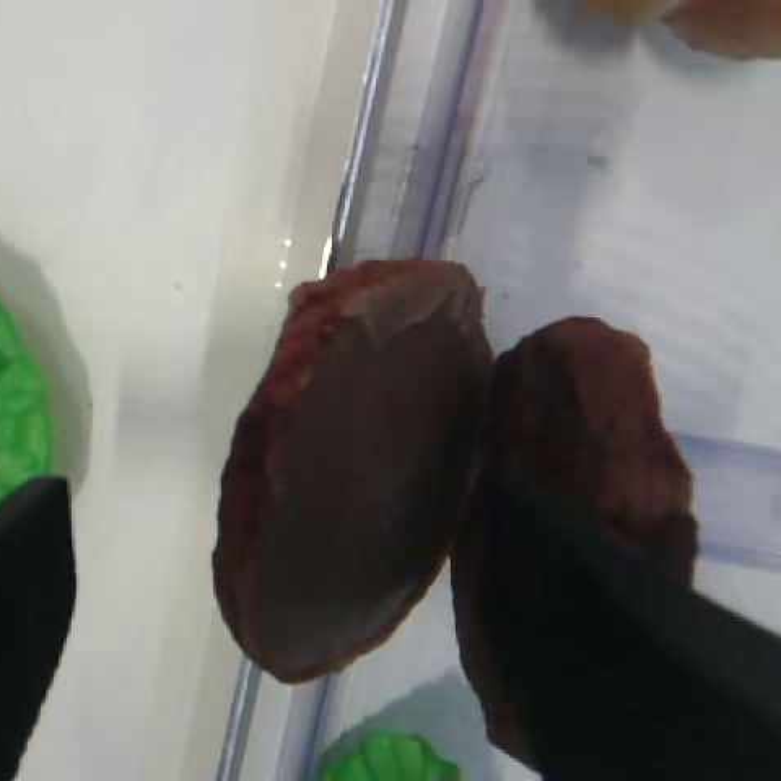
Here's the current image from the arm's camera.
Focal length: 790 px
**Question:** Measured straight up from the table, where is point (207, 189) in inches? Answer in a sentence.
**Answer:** Point (207, 189) is 0.0 in above the table.

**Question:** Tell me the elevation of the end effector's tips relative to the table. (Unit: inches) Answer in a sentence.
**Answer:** To bring its tips level with the table, the hand must descend 3.7 in.

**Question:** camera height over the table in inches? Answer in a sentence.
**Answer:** The camera is 8.2 in above the table.

